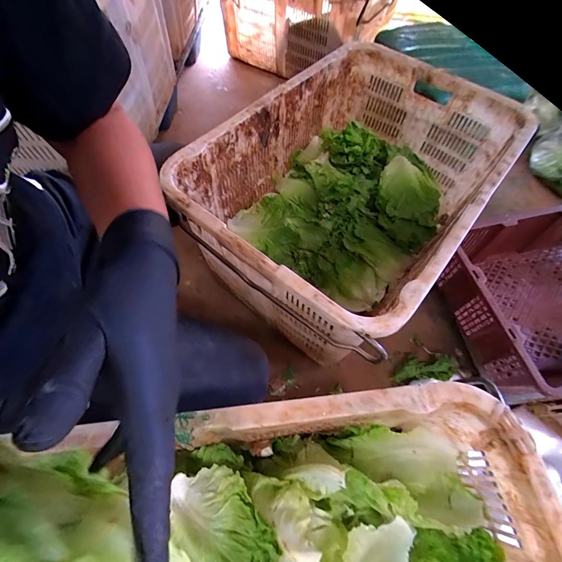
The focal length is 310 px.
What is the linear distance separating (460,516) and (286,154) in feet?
2.706

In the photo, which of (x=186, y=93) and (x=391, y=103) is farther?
(x=186, y=93)

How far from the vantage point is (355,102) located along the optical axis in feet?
3.180

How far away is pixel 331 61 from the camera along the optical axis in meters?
0.734

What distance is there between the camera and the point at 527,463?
32.5 centimetres

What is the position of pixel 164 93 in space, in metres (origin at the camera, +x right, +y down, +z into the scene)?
(-0.375, -0.601, 0.985)

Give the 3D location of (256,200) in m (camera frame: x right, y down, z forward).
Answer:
(-0.065, -0.217, 0.830)

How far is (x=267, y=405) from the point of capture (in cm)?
34.3

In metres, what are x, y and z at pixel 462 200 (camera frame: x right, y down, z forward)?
(0.472, -0.211, 0.801)

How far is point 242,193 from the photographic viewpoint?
2.545ft

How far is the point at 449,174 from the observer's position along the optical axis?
897 mm

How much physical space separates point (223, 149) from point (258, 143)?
4.43 inches

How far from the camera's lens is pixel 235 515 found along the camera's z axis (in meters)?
0.402

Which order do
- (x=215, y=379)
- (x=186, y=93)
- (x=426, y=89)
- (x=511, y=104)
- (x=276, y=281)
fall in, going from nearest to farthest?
1. (x=215, y=379)
2. (x=276, y=281)
3. (x=511, y=104)
4. (x=426, y=89)
5. (x=186, y=93)

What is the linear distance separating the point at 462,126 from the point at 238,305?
77.5cm

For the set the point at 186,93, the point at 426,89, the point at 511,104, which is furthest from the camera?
the point at 186,93

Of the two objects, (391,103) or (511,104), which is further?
(391,103)

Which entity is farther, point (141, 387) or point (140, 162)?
point (140, 162)

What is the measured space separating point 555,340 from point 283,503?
0.708m

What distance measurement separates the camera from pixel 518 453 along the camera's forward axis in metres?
0.332

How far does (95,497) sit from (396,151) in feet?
3.134

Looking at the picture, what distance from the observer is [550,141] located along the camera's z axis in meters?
1.153

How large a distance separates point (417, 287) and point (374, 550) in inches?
13.39
